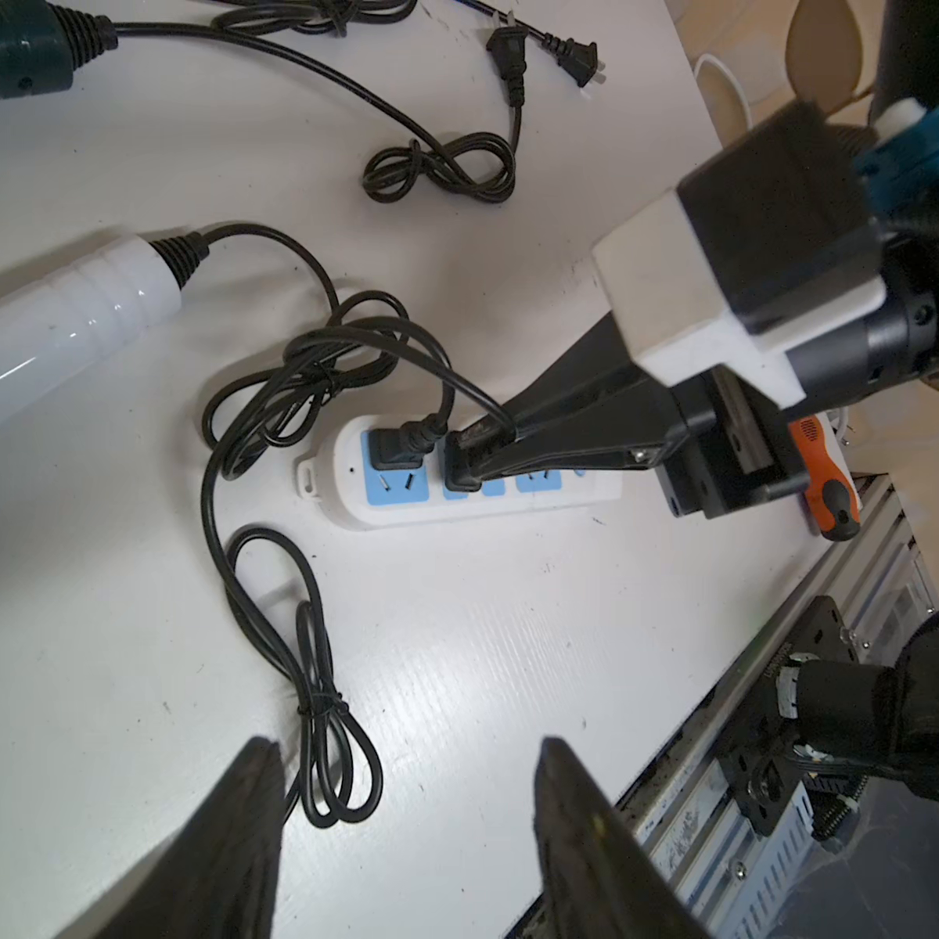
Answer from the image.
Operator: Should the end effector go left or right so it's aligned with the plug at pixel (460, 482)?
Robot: Right.
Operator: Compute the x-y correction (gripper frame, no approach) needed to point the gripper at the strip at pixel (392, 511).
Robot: Left 7 millimetres and down 40 millimetres.
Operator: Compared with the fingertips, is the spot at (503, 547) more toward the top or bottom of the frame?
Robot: Top.
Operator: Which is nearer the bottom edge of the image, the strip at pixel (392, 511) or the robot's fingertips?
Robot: The robot's fingertips.
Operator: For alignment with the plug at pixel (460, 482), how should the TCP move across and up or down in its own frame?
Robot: Right 24 millimetres and down 28 millimetres.
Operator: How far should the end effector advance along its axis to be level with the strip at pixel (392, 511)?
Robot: 147 millimetres.
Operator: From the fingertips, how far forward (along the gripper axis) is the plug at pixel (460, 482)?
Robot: 153 millimetres.
